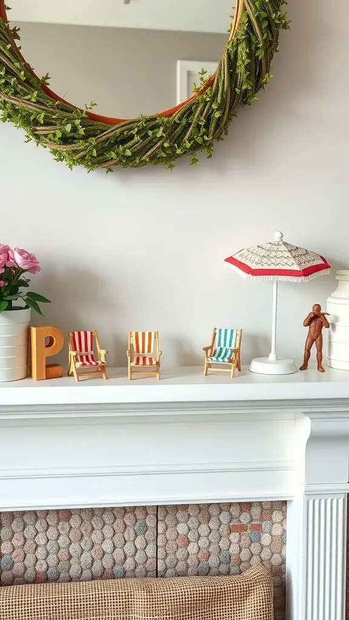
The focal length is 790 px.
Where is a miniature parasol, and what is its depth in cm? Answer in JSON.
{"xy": [277, 270], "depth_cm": 160.0}
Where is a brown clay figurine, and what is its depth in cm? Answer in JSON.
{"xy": [315, 335], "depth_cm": 166.6}
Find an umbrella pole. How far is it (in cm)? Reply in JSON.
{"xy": [274, 323], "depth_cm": 167.9}
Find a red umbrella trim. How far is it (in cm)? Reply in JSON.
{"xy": [280, 271], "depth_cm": 159.9}
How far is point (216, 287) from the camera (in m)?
1.75
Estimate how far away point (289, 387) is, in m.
1.57
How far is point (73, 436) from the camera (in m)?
1.63
